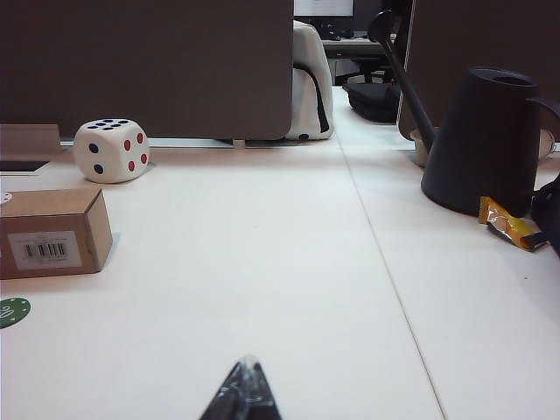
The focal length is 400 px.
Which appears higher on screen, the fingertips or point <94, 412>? the fingertips
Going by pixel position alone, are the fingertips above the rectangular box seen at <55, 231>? no
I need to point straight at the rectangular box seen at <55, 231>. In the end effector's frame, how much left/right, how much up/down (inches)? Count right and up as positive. -8.3, -5.2
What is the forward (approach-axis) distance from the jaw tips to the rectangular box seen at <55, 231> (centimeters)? 24.3
